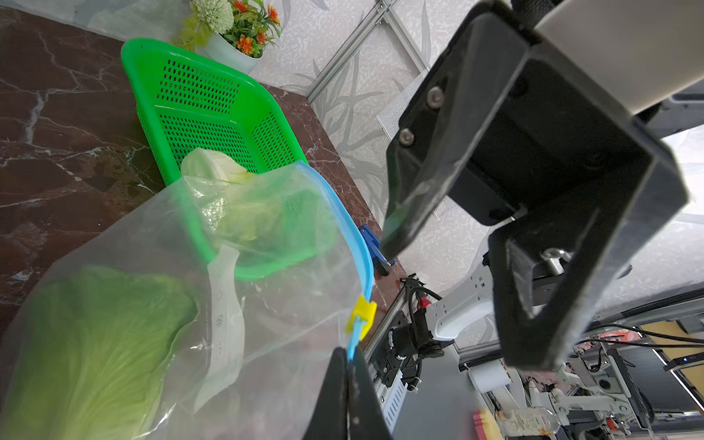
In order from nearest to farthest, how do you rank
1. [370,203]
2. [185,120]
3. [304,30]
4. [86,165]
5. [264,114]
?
[86,165]
[185,120]
[264,114]
[304,30]
[370,203]

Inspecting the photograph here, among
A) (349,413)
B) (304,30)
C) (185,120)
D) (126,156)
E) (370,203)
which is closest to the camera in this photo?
(349,413)

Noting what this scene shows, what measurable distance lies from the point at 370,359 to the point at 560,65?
21.94 inches

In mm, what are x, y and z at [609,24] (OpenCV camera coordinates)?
(91, -64, 87)

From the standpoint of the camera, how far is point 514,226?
0.410 ft

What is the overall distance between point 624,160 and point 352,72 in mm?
896

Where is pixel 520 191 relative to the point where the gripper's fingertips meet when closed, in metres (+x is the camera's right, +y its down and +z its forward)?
(0.084, -0.063, 0.028)

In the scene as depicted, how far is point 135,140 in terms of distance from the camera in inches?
15.02

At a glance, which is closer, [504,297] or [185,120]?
[504,297]

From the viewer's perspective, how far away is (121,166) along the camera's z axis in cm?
35.1

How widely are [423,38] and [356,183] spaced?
1.541 ft

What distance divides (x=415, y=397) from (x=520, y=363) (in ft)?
2.064

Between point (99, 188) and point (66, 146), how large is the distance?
0.063m

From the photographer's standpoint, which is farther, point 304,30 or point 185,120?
point 304,30

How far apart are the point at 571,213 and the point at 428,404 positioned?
66.9 cm

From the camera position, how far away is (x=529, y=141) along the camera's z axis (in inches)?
4.21

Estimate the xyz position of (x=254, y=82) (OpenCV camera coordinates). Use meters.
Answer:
(-0.200, -0.267, 0.516)

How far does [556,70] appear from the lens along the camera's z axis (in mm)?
86

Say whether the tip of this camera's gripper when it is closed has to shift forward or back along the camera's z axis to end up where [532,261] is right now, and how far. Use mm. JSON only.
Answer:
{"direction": "forward", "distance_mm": 23}

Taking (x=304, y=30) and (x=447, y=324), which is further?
(x=304, y=30)

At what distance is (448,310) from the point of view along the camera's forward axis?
0.470m

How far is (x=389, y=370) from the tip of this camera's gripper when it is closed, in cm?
53.1

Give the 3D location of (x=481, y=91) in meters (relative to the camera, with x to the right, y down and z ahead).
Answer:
(0.042, -0.038, 0.078)

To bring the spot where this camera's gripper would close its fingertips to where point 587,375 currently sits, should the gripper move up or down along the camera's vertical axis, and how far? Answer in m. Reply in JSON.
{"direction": "down", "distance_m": 0.384}

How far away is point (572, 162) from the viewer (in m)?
0.101

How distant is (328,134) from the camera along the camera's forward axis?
0.942m

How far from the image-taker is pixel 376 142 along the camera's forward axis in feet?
2.846
